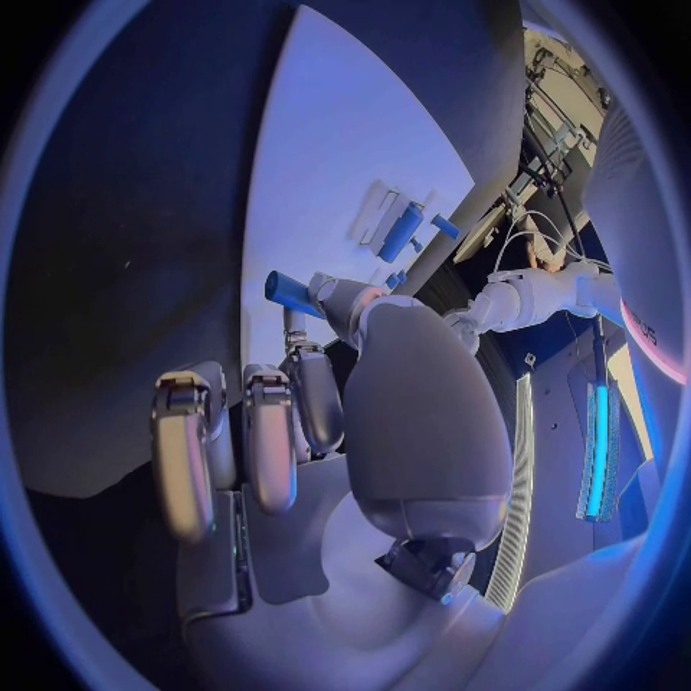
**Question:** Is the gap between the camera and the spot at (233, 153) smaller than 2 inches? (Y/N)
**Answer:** N

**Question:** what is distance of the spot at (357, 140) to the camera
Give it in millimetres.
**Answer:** Estimated at 102 millimetres.

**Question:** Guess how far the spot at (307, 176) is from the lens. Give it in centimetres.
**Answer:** Its depth is about 10.5 centimetres.

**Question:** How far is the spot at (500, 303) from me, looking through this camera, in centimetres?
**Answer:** Estimated at 32.0 centimetres.

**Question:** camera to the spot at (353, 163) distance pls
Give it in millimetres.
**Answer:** Roughly 116 millimetres.

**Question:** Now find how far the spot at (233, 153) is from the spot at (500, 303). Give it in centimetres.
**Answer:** Best guess: 46.3 centimetres.

